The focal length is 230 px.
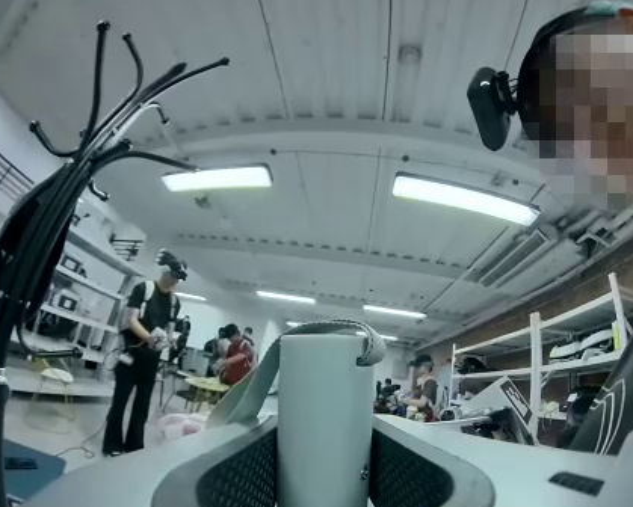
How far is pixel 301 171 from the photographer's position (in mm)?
2224

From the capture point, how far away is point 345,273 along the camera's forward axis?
12.588 feet

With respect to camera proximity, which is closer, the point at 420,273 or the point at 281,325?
the point at 420,273

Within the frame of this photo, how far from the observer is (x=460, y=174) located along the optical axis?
178.8 centimetres

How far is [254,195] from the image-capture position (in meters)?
2.65

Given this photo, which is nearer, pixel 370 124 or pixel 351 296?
pixel 370 124

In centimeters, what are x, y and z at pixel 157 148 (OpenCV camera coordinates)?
(-152.0, -108.5, 195.2)

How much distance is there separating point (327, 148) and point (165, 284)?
1.82 meters

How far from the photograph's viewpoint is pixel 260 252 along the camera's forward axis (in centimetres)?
351.1

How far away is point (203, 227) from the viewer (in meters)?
3.45

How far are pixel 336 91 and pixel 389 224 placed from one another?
4.991 feet

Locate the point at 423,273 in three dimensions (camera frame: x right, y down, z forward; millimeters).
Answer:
(1508, 250, 3026)

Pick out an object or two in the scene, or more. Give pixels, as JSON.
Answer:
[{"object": "handle", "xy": [325, 457]}]

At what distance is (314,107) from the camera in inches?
64.92

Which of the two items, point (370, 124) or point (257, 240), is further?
point (257, 240)

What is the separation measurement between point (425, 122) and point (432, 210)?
95.6 centimetres

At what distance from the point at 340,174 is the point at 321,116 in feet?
1.91

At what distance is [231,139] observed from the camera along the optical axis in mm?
1806
